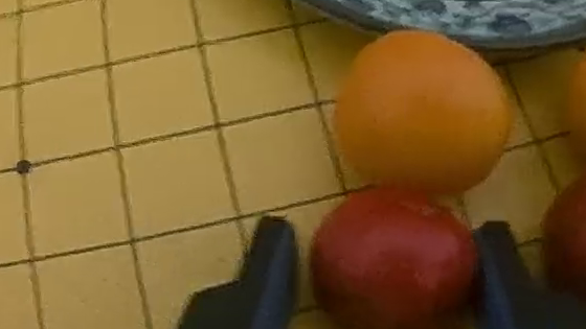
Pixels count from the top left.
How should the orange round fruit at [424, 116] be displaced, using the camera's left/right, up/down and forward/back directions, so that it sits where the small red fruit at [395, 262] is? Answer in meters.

left: 0.006 / down: 0.023 / back: 0.015

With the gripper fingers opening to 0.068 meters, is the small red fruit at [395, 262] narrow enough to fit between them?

yes

